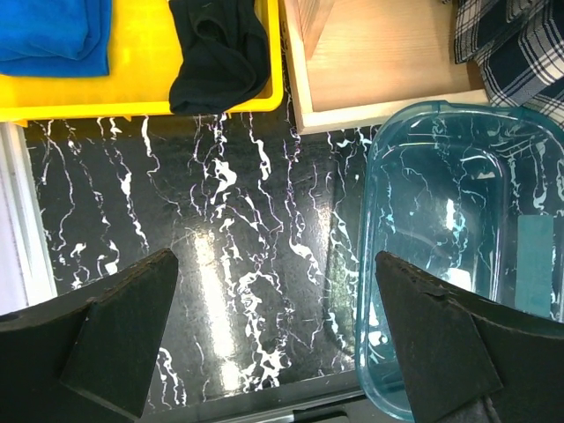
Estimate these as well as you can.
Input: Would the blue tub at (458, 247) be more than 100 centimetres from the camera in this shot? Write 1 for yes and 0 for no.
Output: 0
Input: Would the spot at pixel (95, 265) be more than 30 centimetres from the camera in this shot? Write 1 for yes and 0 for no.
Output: 1
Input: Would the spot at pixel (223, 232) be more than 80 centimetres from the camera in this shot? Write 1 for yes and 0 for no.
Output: 0
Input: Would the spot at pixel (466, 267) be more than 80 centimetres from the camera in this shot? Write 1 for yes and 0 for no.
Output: 0
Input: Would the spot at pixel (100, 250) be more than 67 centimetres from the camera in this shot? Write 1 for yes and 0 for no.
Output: 0
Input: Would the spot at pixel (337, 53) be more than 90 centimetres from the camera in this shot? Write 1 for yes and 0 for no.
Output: 0
